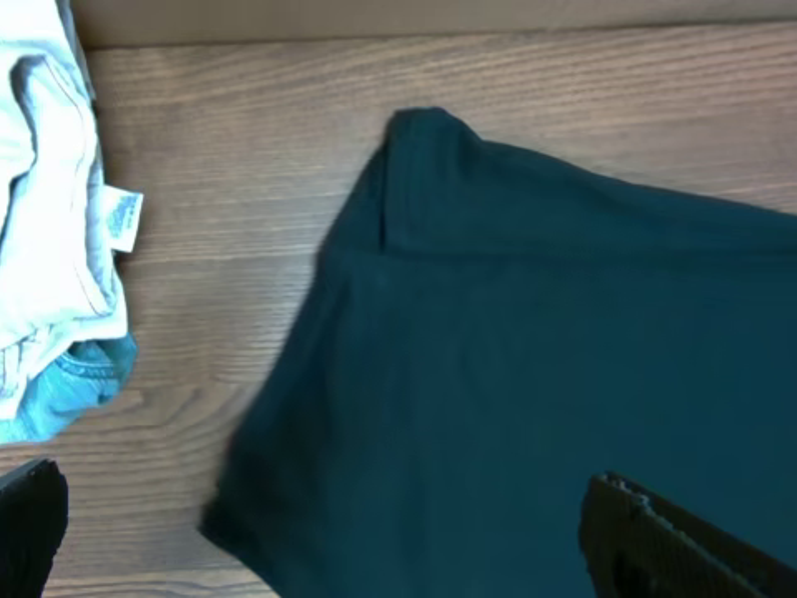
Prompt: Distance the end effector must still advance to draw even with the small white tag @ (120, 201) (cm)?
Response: I'd say 25.1 cm.

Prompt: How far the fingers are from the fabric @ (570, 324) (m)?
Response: The fabric @ (570, 324) is 0.342 m away.

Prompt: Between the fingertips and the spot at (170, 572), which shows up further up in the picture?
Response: In the picture, the fingertips appear further up.

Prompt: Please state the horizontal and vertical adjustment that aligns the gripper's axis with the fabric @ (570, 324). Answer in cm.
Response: Move 17.5 cm to the right and 11.4 cm down.

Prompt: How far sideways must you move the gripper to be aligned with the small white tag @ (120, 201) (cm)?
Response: From here, 12.6 cm to the left.

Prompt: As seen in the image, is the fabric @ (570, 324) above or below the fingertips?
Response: The fabric @ (570, 324) appears above the fingertips in the image.

